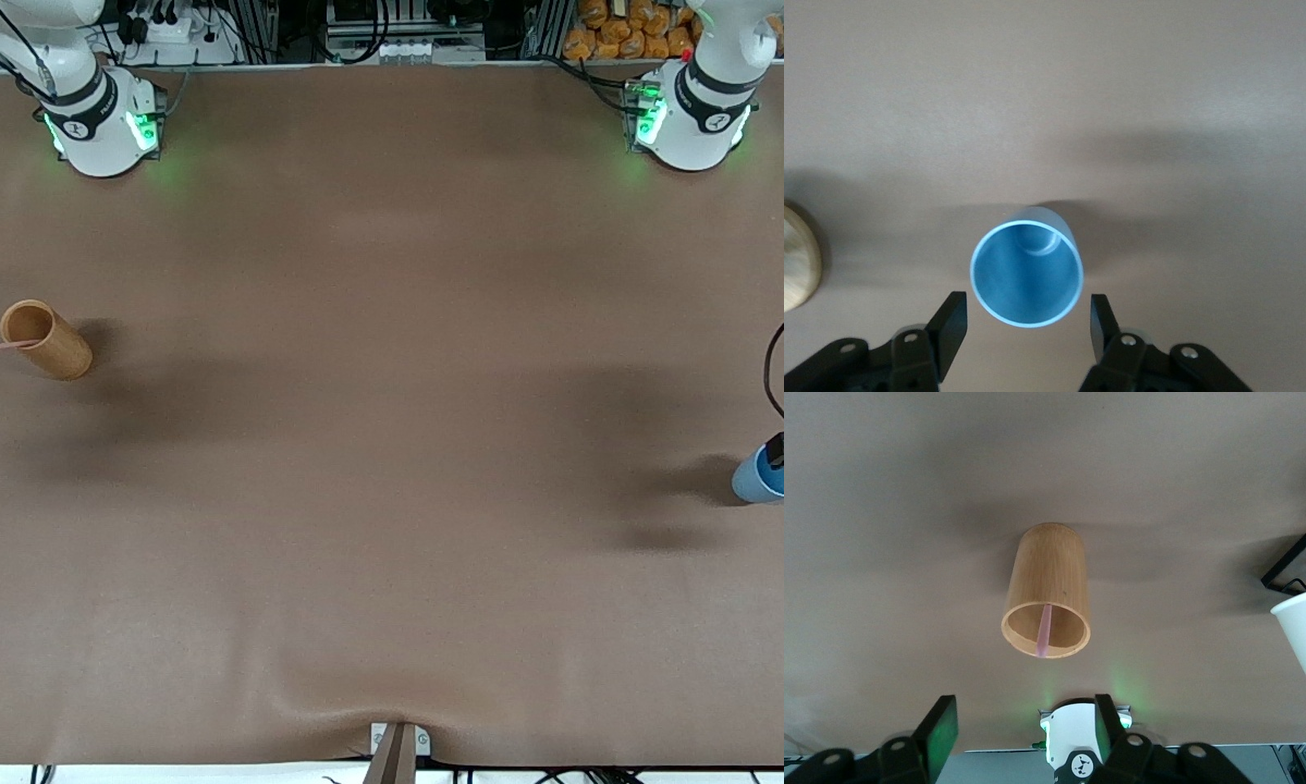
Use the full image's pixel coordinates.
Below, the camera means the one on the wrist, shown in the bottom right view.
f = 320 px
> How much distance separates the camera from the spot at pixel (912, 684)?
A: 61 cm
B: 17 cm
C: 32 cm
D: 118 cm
A: 61 cm
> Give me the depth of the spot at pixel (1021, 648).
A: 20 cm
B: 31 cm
B: 31 cm
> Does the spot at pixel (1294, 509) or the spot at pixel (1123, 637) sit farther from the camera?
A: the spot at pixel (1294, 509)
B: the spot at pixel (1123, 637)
B: the spot at pixel (1123, 637)
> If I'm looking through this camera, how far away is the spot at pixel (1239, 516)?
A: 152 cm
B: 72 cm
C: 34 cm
C: 34 cm
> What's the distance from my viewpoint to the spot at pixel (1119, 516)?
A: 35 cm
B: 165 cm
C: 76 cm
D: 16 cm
A: 35 cm
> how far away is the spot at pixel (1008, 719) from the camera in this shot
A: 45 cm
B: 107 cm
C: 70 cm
C: 70 cm
